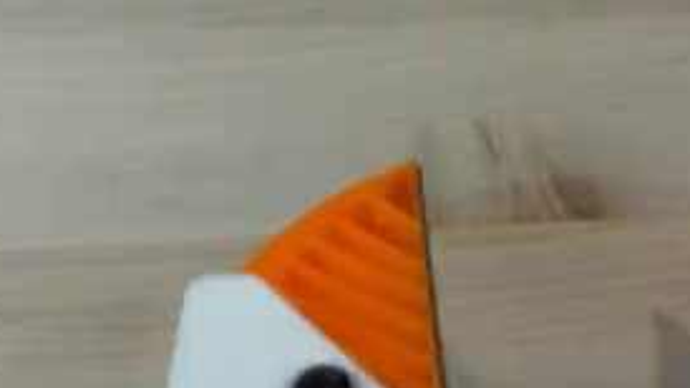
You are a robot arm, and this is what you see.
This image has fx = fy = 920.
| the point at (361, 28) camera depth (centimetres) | 24.5 |
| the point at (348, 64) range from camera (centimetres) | 24.1 |
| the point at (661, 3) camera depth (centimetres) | 25.1 |
